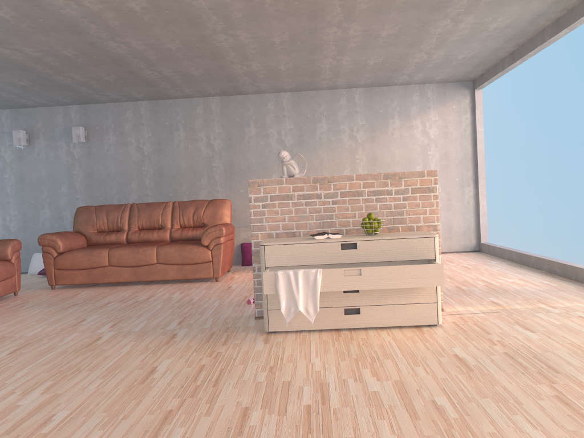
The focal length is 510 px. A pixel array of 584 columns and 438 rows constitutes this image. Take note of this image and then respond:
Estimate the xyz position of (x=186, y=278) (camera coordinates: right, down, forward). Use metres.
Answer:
(-1.20, 0.68, 5.78)

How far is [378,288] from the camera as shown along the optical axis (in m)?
3.13

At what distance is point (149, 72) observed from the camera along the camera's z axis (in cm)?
593

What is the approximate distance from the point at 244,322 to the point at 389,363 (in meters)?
1.39

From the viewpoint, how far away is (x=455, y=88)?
7.30 m

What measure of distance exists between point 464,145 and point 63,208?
600cm

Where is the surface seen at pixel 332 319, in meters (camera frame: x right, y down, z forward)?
(0.27, 0.66, 3.36)

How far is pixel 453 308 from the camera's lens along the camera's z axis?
3861 millimetres

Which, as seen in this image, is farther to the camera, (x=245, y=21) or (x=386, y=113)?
(x=386, y=113)

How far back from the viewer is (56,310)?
460 cm

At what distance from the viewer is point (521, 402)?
2093 mm

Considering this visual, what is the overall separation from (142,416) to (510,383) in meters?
1.64

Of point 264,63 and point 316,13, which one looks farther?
point 264,63

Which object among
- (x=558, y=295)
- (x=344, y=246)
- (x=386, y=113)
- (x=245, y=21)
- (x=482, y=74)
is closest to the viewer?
(x=344, y=246)

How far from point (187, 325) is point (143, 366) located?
907 mm

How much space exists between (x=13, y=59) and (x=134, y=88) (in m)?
1.67

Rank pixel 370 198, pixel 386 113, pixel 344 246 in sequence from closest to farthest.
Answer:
pixel 344 246, pixel 370 198, pixel 386 113

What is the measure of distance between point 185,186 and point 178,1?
3843 mm

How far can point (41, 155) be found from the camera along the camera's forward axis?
7.55m

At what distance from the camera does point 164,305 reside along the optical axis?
457 centimetres

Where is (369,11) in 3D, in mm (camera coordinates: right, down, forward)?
(664, -1781, 4345)

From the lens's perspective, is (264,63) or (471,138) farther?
(471,138)

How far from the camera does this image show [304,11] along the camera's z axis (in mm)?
4267
